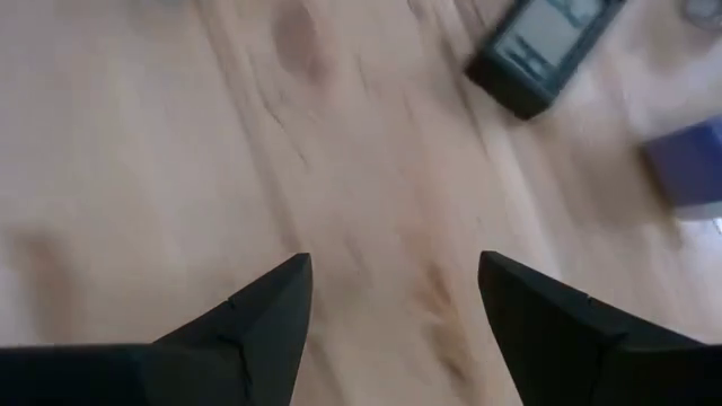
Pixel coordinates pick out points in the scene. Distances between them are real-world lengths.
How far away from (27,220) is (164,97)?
0.199ft

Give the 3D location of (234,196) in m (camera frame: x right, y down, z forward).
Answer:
(-0.048, -0.002, 0.130)

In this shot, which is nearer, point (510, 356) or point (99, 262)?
point (510, 356)

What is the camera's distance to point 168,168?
5.05 inches

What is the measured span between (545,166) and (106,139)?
163mm

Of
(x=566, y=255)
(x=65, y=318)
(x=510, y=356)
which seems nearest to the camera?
(x=510, y=356)

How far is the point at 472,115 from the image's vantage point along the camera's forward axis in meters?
0.143

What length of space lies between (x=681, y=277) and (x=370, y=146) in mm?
134

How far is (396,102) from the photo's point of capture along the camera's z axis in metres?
0.140

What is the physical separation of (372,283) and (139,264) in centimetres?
8.1

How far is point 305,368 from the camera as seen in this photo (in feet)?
0.412

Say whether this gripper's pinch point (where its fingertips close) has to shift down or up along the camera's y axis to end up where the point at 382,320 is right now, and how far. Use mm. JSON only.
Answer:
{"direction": "down", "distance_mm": 23}

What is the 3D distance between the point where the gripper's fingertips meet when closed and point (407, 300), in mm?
28

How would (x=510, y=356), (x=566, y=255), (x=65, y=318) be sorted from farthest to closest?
(x=566, y=255) > (x=65, y=318) > (x=510, y=356)

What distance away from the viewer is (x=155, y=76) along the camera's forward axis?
0.131 metres

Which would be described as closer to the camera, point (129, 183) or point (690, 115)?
point (129, 183)

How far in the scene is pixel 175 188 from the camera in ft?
0.419

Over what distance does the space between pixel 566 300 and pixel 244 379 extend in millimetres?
63

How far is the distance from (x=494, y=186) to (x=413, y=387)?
0.260 feet

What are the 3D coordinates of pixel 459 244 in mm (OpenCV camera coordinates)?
(34, 15, 136)

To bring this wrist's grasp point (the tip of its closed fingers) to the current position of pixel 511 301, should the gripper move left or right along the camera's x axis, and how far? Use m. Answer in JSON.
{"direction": "right", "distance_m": 0.023}

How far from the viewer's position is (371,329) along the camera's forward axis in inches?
5.10

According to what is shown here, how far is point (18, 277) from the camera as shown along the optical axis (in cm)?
11.9

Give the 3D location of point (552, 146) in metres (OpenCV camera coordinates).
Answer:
(0.073, -0.023, 0.145)

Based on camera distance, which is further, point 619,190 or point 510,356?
point 619,190

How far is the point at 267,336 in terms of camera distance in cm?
7.0

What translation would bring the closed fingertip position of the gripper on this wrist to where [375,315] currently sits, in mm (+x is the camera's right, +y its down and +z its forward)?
(-8, 21, 21)
